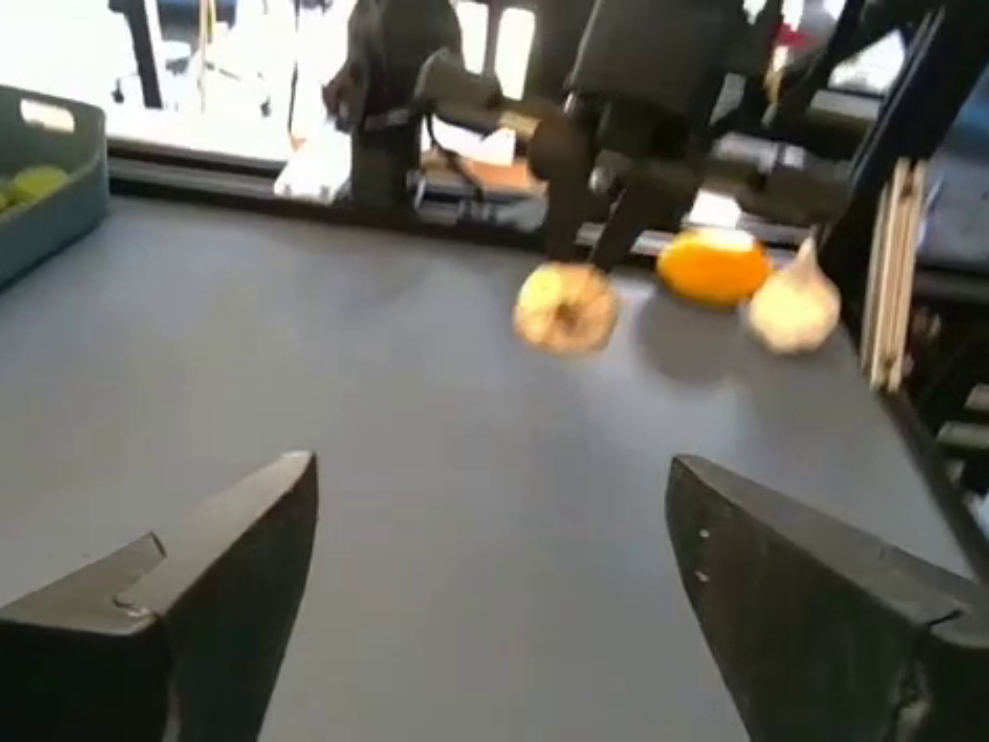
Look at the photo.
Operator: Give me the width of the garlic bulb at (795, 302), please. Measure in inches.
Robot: about 2.2 in
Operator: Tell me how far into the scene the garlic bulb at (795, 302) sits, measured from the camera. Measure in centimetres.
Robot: about 44.5 cm
